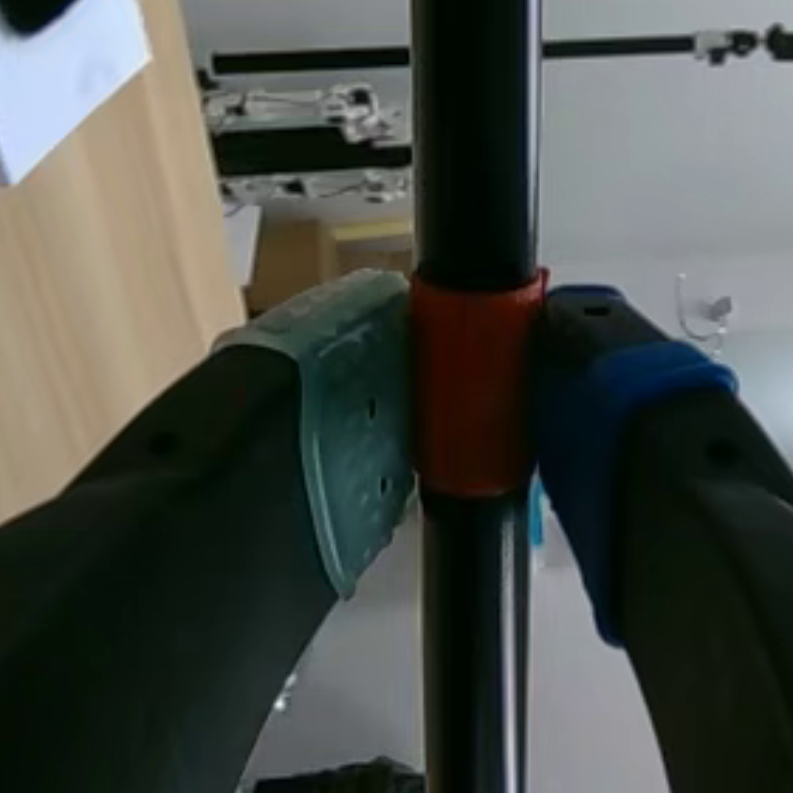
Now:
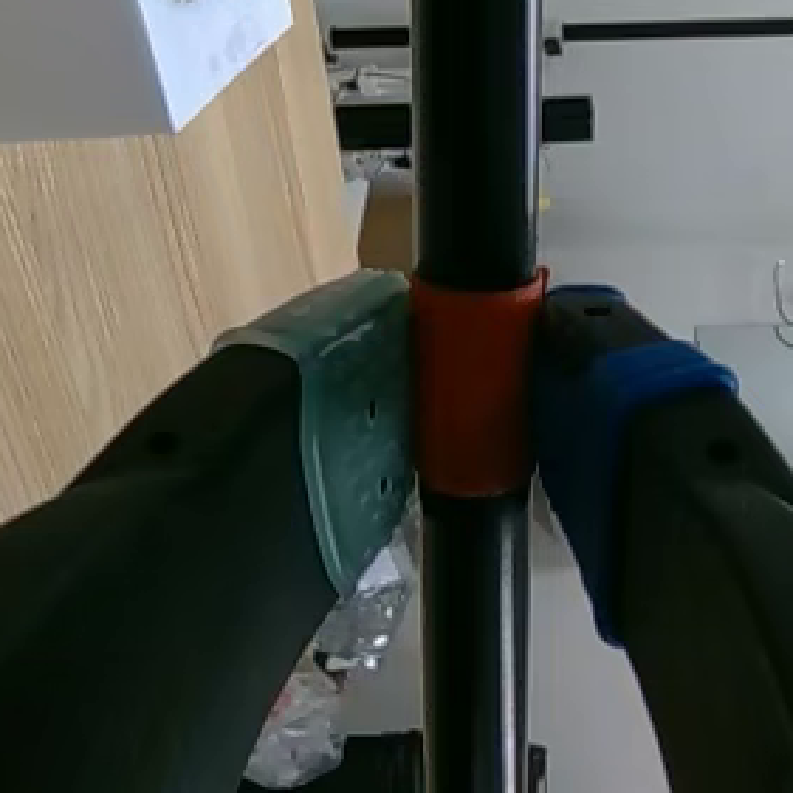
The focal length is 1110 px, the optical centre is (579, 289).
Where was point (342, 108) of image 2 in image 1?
[228, 135]
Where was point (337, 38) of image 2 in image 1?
[219, 63]
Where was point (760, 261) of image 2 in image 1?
[661, 275]
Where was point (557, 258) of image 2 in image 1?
hidden
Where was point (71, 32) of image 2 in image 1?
out of view
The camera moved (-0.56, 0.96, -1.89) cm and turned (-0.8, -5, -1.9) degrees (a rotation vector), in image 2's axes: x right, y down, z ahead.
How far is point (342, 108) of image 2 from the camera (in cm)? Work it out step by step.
Match in image 1: (228, 135)
Lens distortion: small
With the camera's turn undone = (228, 135) rotated by (0.8, 5, 1.9) degrees = (337, 113)
Disparity in x = 337 - 342 = -5 px, too small to triangulate
Depth by eye ≈ 198.2 cm
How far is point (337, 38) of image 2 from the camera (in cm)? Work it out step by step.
Match in image 1: (219, 63)
Lens distortion: small
With the camera's turn undone = (219, 63) rotated by (0.8, 5, 1.9) degrees = (330, 42)
Disparity in x = 330 - 337 = -7 px, too small to triangulate
Depth by eye ≈ 121.2 cm
